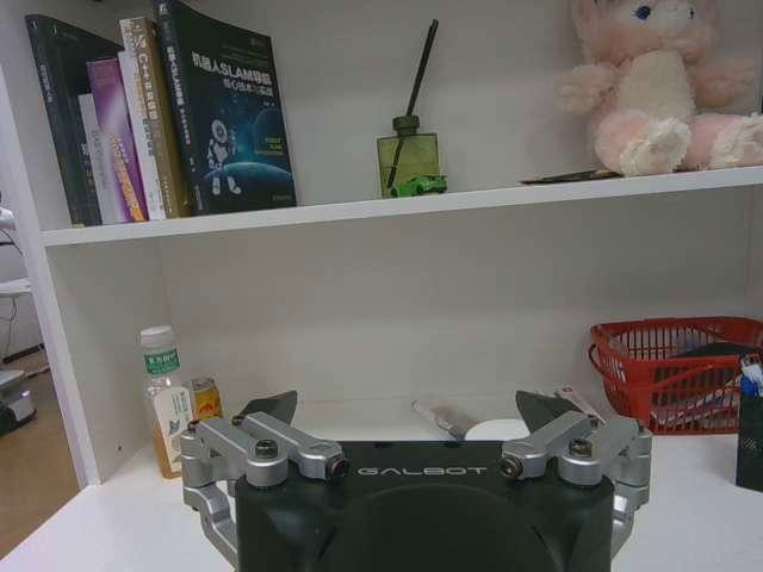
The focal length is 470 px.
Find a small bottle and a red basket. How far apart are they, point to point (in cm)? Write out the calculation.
Small bottle: pixel (165, 396), depth ≈ 61.2 cm
Red basket: pixel (682, 396), depth ≈ 60.7 cm
Offset in the image plane ≈ 67.6 cm
Depth offset = 61.2 − 60.7 = 0.5 cm
Total distance = √(offset in the image plane² + depth offset²) = √(67.6² + 0.5²) = 67.6 cm
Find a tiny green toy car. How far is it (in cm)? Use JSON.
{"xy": [427, 184], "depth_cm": 56.0}
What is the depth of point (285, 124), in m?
0.740
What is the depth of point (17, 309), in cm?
394.1
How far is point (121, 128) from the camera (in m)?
0.595
